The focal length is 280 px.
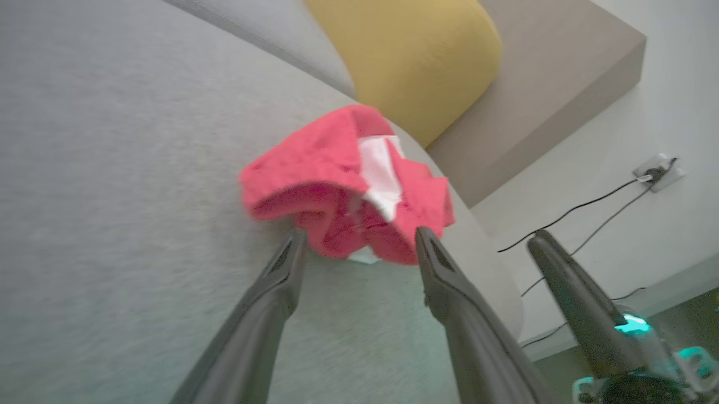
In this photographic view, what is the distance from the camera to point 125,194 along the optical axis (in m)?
0.14

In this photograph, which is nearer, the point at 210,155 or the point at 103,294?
the point at 103,294

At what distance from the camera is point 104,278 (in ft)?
0.37

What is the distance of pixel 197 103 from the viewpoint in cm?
21.1

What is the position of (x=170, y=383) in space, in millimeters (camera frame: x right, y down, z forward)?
(-78, 70, 110)

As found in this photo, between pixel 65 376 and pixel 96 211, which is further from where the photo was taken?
pixel 96 211

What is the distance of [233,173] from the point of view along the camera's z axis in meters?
0.20

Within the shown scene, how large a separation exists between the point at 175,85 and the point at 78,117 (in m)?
0.08

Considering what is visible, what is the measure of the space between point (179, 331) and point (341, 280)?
11.5cm

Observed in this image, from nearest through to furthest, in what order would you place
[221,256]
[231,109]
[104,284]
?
[104,284] → [221,256] → [231,109]

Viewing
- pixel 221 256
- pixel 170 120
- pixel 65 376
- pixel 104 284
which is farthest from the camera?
pixel 170 120

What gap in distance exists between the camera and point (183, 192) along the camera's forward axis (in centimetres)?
16.0

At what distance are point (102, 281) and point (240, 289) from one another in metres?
0.06

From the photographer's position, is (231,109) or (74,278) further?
(231,109)

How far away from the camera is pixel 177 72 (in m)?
0.22

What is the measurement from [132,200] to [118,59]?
0.407 ft

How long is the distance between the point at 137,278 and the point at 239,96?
193mm

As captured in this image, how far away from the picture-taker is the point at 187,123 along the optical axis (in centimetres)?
19.2

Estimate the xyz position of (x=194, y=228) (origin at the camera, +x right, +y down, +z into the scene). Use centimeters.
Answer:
(-9.3, 0.8, 15.3)

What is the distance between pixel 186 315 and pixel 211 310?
0.01 metres

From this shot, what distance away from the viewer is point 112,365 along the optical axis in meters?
0.10

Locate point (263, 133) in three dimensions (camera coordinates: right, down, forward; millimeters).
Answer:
(-86, -73, 246)

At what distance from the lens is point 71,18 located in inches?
7.02
